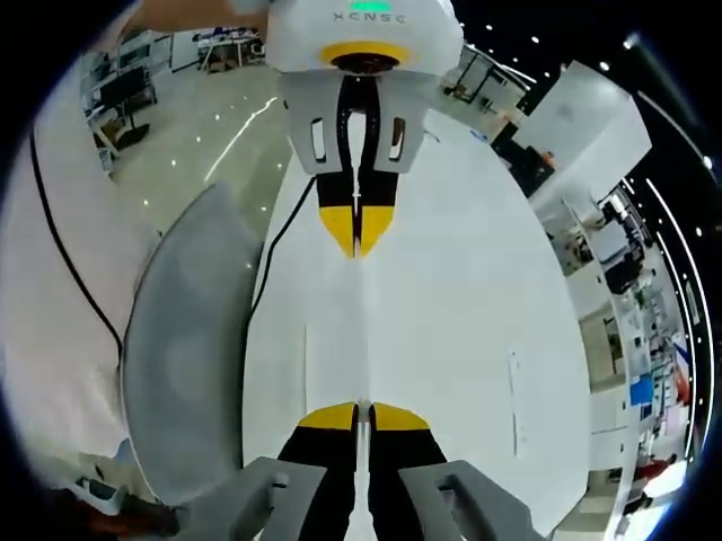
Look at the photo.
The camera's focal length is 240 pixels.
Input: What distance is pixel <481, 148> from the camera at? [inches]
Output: 45.6
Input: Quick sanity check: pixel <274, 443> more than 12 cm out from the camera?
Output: yes
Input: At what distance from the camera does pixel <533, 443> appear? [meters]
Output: 0.402
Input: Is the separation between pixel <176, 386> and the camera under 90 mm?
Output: no
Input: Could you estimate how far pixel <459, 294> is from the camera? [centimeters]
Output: 52.1
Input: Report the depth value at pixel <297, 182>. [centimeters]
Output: 51.9
